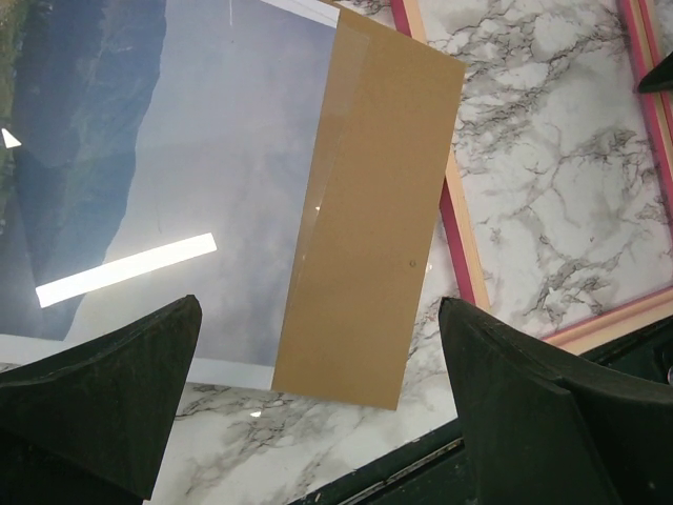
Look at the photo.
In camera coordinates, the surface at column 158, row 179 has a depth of 28.1 cm.
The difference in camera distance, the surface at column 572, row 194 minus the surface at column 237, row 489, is 14.6 cm.
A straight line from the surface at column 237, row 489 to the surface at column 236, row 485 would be 0.3 cm long.
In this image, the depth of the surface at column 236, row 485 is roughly 28.6 cm.
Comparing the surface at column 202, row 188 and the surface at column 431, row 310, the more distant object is the surface at column 431, row 310.
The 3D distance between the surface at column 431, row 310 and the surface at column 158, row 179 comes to 23.9 cm.
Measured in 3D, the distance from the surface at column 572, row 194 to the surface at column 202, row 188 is 37.2 cm.
